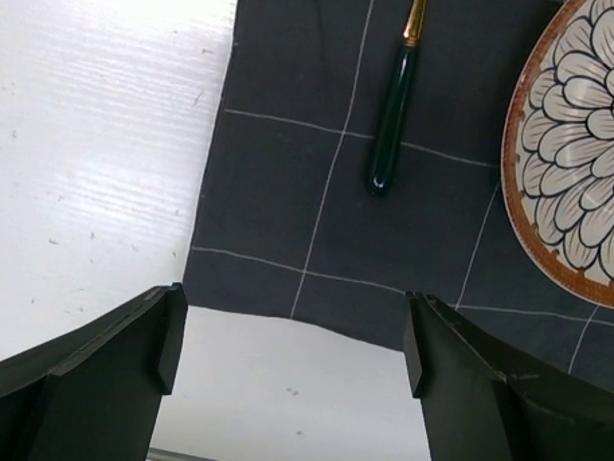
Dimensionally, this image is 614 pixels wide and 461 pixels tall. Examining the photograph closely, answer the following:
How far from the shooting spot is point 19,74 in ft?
0.945

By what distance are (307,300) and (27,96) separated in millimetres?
200

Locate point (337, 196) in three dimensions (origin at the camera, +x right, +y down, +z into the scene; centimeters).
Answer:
(1.8, -1.9, 30.9)

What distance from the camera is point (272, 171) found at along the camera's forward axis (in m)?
0.304

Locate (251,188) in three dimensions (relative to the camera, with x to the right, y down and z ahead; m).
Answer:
(-0.032, -0.024, 0.308)

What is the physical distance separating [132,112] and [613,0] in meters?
0.254

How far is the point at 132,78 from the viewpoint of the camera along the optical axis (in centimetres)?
28.8

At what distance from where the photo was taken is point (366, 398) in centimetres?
37.9

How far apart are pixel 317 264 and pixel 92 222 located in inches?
5.54

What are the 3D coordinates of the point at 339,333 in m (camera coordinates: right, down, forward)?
(0.022, 0.070, 0.354)

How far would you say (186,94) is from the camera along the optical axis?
291 mm

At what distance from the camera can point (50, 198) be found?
0.318 meters

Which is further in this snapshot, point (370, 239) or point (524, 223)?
point (370, 239)

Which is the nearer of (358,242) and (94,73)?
(94,73)

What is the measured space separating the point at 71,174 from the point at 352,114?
167 millimetres

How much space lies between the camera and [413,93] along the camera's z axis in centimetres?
28.7

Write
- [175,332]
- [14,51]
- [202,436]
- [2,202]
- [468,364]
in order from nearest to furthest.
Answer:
[468,364] → [175,332] → [14,51] → [2,202] → [202,436]

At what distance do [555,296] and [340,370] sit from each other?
15.1cm

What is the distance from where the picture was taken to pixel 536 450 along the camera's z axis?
2.59 inches

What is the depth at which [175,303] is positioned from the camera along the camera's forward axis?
15.4 centimetres

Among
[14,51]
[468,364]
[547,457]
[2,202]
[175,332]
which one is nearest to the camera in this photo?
[547,457]

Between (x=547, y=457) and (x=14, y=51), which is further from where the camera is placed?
(x=14, y=51)
